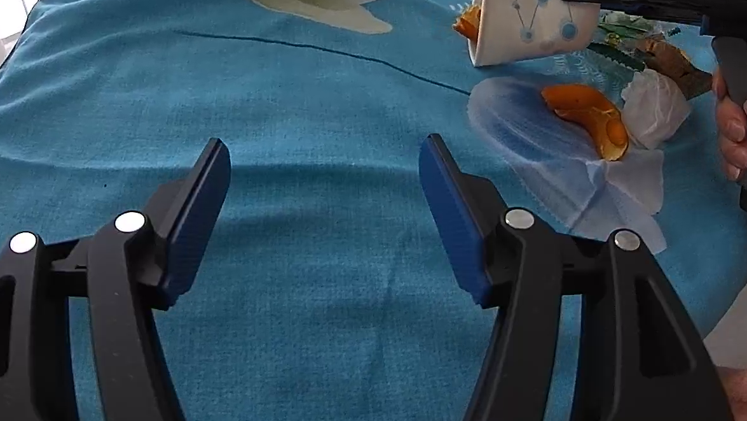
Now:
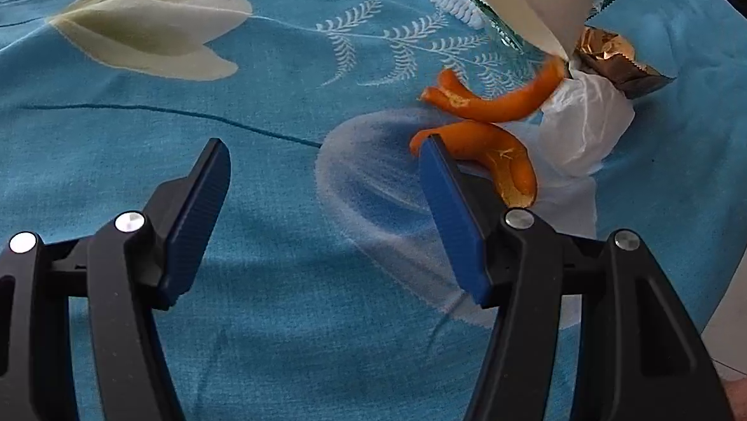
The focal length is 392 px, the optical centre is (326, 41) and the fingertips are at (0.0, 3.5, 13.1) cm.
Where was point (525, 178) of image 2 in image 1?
[619, 134]
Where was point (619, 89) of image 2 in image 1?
[679, 88]
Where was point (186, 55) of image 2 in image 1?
[344, 10]
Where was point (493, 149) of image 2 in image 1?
[596, 108]
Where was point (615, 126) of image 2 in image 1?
[678, 114]
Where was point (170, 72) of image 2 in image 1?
[334, 22]
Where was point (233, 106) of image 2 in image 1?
[394, 55]
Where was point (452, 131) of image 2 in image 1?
[565, 91]
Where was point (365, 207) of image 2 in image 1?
[508, 142]
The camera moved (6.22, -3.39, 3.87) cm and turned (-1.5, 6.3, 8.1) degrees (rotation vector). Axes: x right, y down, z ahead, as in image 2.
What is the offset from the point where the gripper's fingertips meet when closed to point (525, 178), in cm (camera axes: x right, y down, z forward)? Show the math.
Match in image 1: (619, 134)
Lens distortion: large, but it has little effect on this depth
Corrected for the turn = (619, 134) rotated by (1.5, -6.3, -8.1) degrees = (564, 81)
Disparity in y = 81 - 178 = -97 px
Pixels from centre = 81 - 41 = 40 px
Depth = (focal length × move down - pixels from centre × move ahead) / disparity = (392 × (-3.39) - 40 × 3.87) / (-97) = (-1328.88 - 154.8) / (-97) = -1483.68 / (-97) = 15.3 cm
Right of the camera ≈ 9.0 cm
Down from the camera ≈ 6.2 cm
Offset = (right, down, depth) - fingertips = (9.0, 6.2, 15.3) - (0.0, 3.5, 13.1) = (9.0, 2.7, 2.2) cm
Would the fingertips close on that exact spot? no
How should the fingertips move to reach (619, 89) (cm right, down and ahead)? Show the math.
Match in image 1: (679, 88)
Lens distortion: too large to triangulate
Estimated depth ≈ 18.1 cm
Right of the camera ≈ 17.2 cm
Down from the camera ≈ 2.8 cm
Offset = (right, down, depth) - fingertips = (17.2, 2.8, 18.1) - (0.0, 3.5, 13.1) = (17.2, -0.7, 5.0) cm
Would the fingertips close on that exact spot? no
